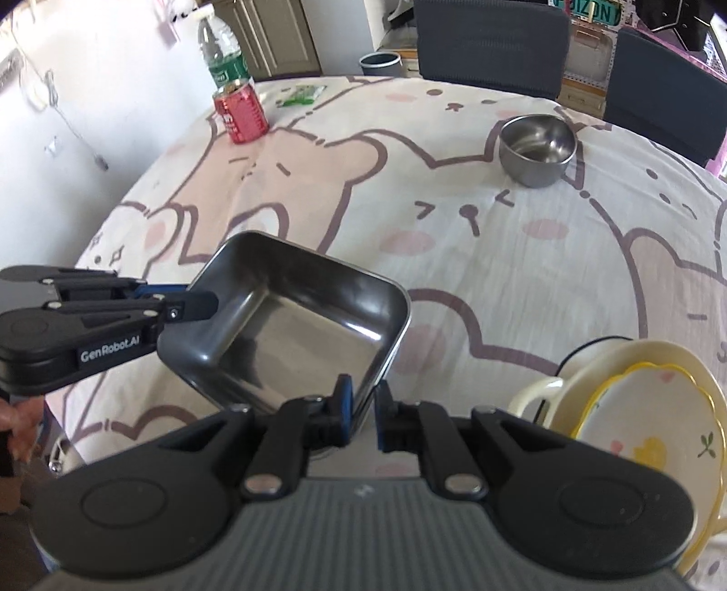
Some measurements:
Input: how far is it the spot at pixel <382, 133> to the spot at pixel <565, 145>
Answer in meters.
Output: roughly 0.232 m
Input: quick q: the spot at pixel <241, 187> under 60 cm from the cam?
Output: yes
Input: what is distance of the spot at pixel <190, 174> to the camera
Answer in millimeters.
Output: roughly 446 mm
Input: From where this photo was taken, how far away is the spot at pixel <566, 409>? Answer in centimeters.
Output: roughly 16.5 cm
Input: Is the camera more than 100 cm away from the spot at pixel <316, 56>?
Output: yes
